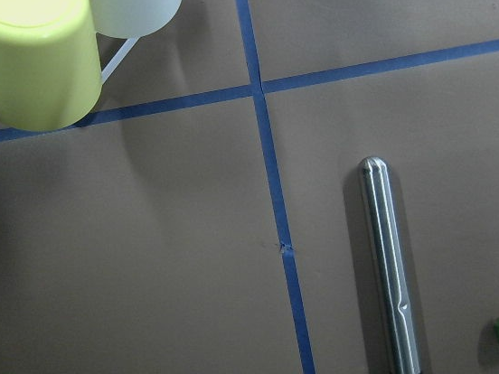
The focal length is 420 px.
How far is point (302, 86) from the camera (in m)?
0.344
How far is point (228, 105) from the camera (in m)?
0.344
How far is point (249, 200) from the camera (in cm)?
34.4
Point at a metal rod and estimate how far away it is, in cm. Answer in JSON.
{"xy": [377, 192], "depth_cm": 33.0}
